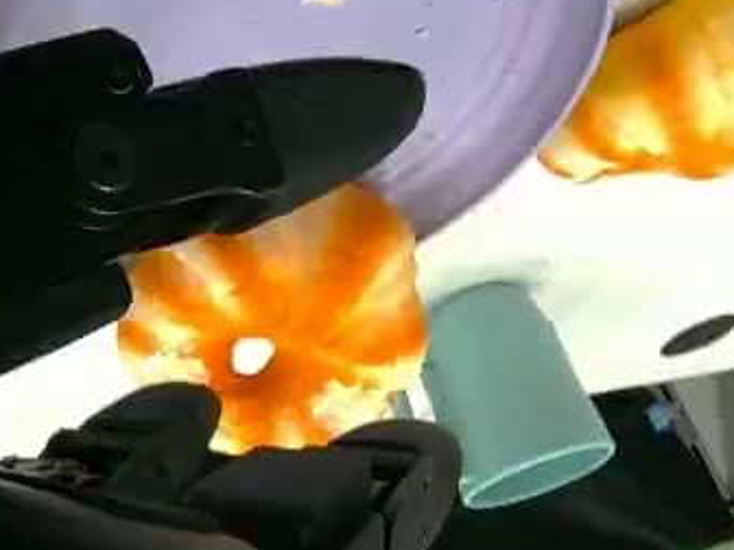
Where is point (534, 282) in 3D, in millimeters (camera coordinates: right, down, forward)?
(86, 5, 455)

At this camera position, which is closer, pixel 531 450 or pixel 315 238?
pixel 315 238

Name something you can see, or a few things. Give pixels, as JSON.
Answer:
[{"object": "ring bread", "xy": [274, 315]}]

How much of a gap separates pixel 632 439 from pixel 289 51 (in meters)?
0.915

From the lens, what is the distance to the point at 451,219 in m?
0.320

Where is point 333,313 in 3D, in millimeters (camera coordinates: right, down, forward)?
(-11, 13, 278)

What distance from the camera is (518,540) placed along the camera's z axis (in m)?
0.922

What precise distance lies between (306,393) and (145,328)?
61mm

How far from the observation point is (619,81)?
0.290 meters

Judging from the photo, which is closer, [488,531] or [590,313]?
[590,313]

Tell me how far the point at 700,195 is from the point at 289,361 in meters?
0.238

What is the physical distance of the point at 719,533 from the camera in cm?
106.4

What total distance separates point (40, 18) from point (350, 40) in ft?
0.287

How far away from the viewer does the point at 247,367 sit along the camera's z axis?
12.38 inches

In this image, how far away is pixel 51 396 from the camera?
0.391 meters

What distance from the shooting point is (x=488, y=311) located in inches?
17.00

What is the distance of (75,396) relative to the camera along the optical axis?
1.311 feet

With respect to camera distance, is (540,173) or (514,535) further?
(514,535)
